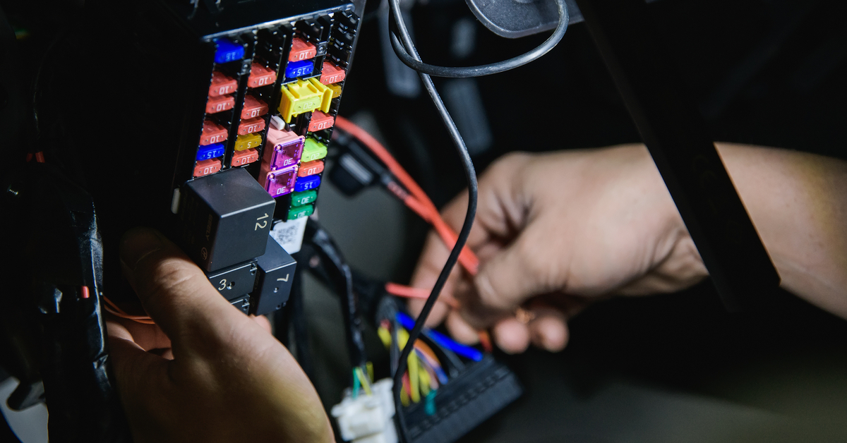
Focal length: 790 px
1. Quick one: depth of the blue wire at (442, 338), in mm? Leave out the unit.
378
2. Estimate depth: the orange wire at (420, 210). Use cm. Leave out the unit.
37.6
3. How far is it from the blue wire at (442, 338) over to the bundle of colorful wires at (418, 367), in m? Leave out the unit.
0.025
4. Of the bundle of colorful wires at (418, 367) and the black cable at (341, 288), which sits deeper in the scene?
bundle of colorful wires
